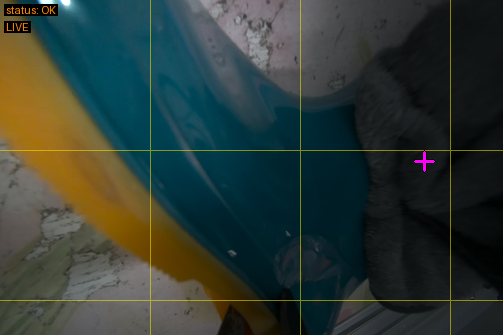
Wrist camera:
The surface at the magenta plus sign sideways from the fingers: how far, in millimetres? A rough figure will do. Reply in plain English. 69 millimetres right to line up with the surface at the magenta plus sign.
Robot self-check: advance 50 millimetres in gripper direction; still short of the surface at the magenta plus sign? No
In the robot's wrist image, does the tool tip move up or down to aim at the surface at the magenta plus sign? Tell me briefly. Needs to go up.
